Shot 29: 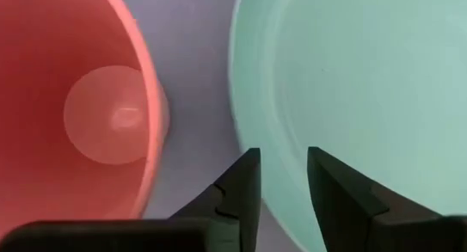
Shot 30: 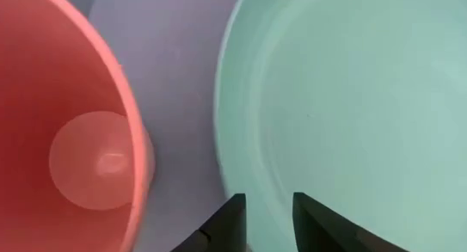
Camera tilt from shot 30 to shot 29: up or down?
Down
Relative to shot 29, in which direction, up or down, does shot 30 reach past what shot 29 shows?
Up
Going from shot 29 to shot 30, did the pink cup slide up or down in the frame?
Down
